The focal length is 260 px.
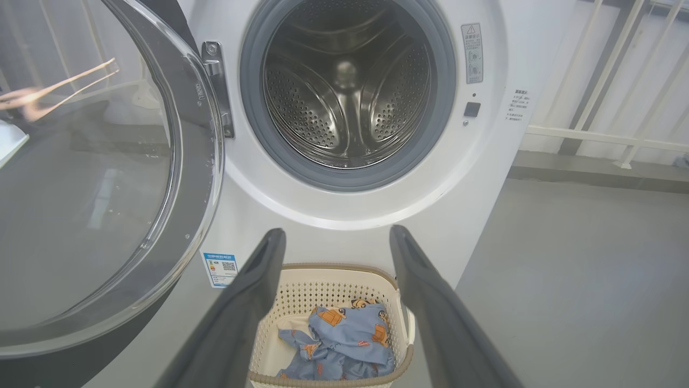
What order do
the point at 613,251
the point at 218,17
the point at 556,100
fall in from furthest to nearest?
the point at 556,100, the point at 613,251, the point at 218,17

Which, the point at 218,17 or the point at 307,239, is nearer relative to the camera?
the point at 218,17

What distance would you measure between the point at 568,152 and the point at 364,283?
5.030ft

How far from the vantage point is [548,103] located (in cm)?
121.5

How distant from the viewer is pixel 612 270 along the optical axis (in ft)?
2.463

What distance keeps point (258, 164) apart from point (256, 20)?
216 millimetres

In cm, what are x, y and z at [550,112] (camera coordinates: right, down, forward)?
(99.7, -36.2, 124.8)

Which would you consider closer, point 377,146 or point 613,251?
point 377,146

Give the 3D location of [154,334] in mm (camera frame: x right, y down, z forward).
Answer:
(-380, 295, 518)

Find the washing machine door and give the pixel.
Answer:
[199,161]

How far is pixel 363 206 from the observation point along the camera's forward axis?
1.665 ft

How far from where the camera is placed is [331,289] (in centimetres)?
55.3

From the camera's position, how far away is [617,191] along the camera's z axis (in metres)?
1.219

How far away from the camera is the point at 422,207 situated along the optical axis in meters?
0.491

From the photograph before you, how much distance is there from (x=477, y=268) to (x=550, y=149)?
3.687 feet

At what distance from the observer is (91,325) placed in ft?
0.526

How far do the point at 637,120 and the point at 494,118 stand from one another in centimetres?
130.7

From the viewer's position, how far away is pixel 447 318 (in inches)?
2.68
